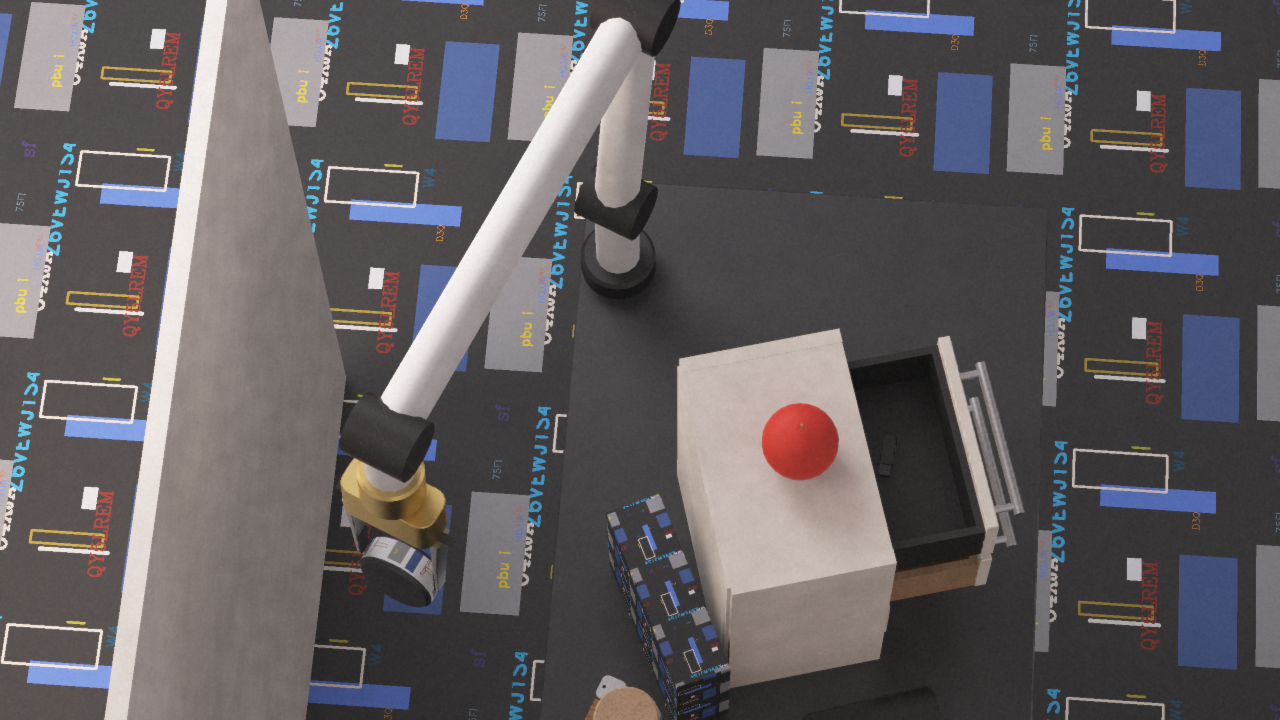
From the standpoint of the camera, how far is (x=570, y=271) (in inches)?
178.64

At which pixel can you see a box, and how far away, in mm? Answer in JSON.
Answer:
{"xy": [668, 611], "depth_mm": 3480}

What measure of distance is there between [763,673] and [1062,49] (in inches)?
54.58

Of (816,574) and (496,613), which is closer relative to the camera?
(816,574)

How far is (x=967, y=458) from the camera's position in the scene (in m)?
3.417

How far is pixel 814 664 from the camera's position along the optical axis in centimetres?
359.6

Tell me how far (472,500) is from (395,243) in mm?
384

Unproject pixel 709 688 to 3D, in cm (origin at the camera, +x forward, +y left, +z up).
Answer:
(349.2, -7.1, -33.7)

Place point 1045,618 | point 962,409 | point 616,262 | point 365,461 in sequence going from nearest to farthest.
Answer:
point 365,461 < point 962,409 < point 616,262 < point 1045,618

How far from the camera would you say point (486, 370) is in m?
4.483

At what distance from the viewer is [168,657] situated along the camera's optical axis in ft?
10.667

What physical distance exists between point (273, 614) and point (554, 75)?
1.030 metres

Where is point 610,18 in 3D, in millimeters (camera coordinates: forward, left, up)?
(3336, 29, 335)

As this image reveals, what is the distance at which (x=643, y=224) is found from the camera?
3.661 metres

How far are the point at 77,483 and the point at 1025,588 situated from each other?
54.49 inches

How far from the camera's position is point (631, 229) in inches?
142.48

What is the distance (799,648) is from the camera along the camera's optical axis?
353.4cm

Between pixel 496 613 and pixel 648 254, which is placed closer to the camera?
pixel 648 254
